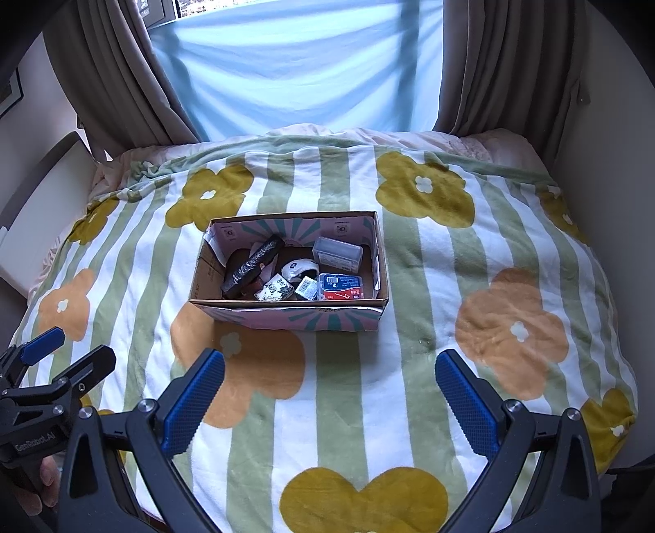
- From the camera, how far is point (285, 159)? Tell me briefly.
- Around 0.631 meters.
- I'm checking: point (481, 163) further than 1 meter from the camera? (Y/N)
- N.
- If I'm looking through this camera, how far away is point (335, 331)? Tell me briefly.
- 0.429 meters from the camera.
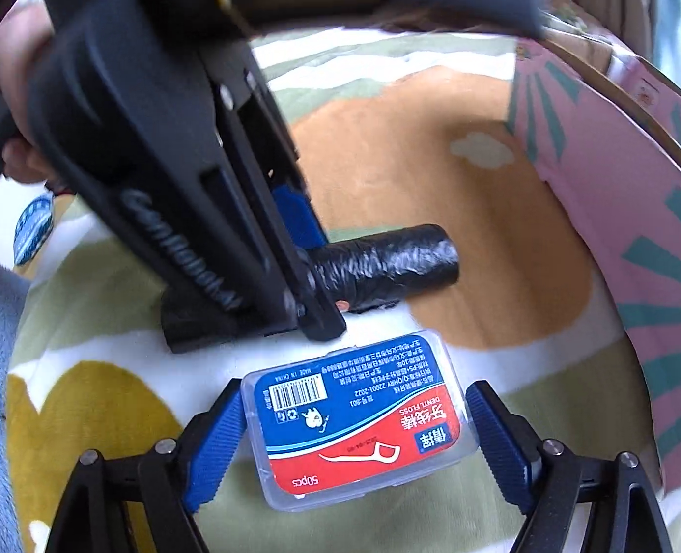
- From the camera, how far is point (571, 203)? Tell me briefly.
- Around 0.146 meters.
- I'm checking: point (369, 138) further than 0.08 meters from the camera? (Y/N)
- Y.
- If I'm looking through this camera, how far away is point (487, 257)? Tell me briefly.
- 0.144 meters from the camera.
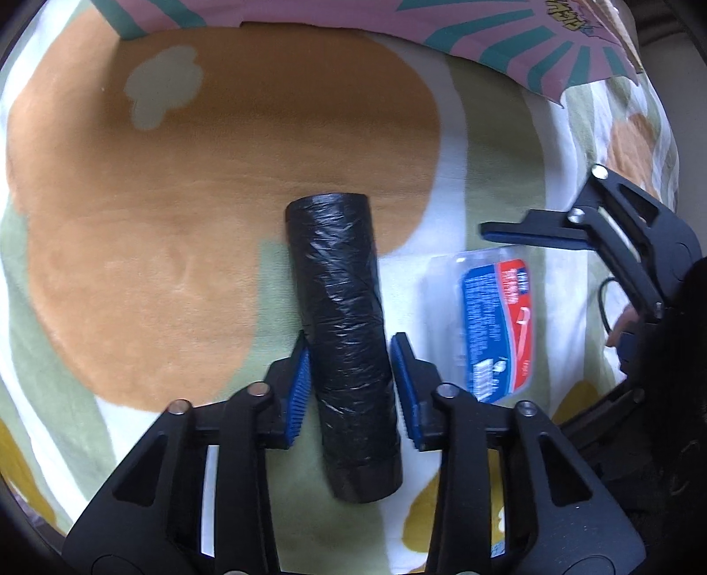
- From the camera, how far is point (261, 239)? Tell me briefly.
- Around 0.112 meters.
- I'm checking: point (556, 109) further than 0.07 meters from the camera? (Y/N)
- Y.
- If I'm looking through this camera, how far away is point (358, 76)? Tell me briefly.
- 0.113 meters from the camera.
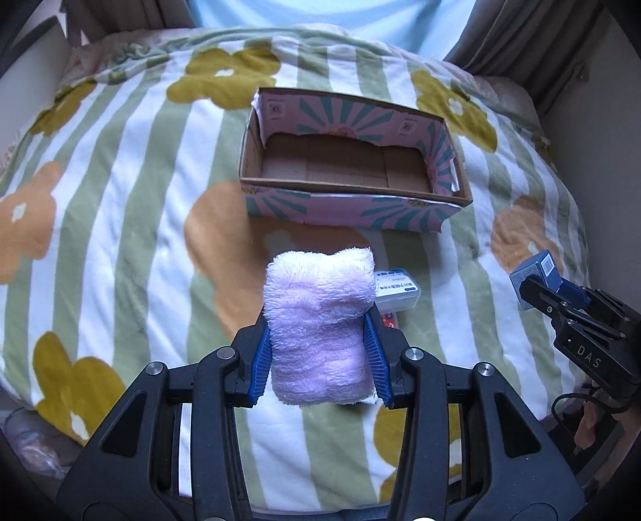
- From the camera, how far is point (267, 408)? Tell me briefly.
- Around 0.240 meters.
- I'm checking: point (376, 340) further than 0.05 meters from the camera? (Y/N)
- Y.
- If I'm looking through this camera, how far away is point (258, 199)? Tell me briefly.
- 0.302 meters from the camera.
